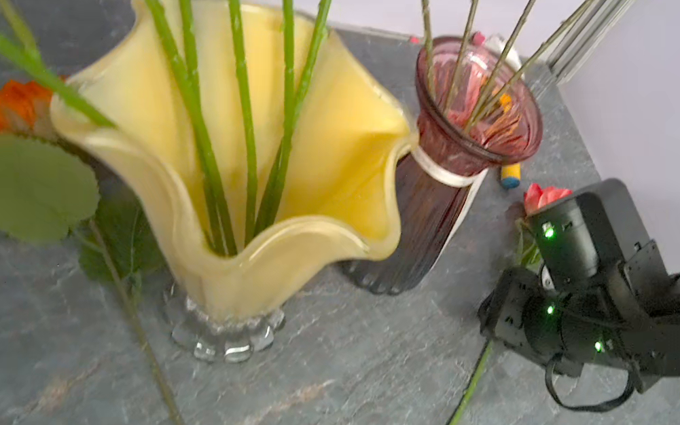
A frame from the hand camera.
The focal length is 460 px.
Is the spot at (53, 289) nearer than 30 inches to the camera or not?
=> Yes.
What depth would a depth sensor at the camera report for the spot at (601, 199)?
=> ~10.4 inches.
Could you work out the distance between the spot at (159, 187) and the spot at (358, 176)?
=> ~3.7 inches.
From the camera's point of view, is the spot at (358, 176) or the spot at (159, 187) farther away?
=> The spot at (358, 176).
